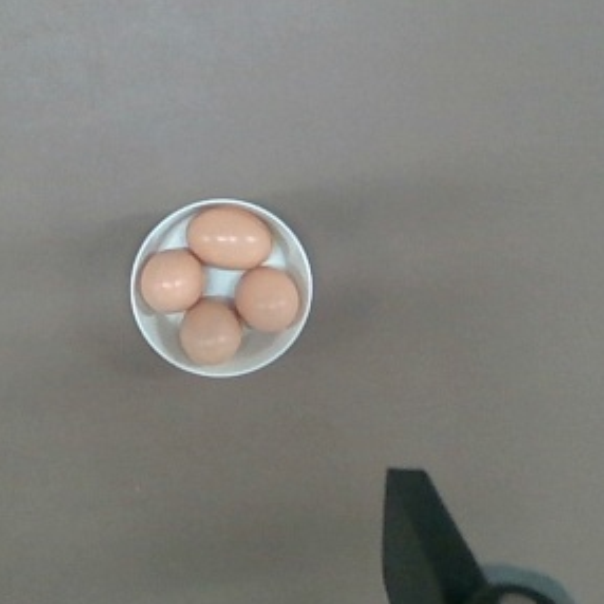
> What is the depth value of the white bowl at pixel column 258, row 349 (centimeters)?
55 cm.
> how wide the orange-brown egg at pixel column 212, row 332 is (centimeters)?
4 cm.
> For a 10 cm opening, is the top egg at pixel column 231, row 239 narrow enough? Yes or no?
Yes.
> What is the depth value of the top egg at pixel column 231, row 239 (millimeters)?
536 mm.
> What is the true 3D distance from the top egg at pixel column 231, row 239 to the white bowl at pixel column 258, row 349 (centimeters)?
8 cm.
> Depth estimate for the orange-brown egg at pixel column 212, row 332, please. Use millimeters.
535 mm.
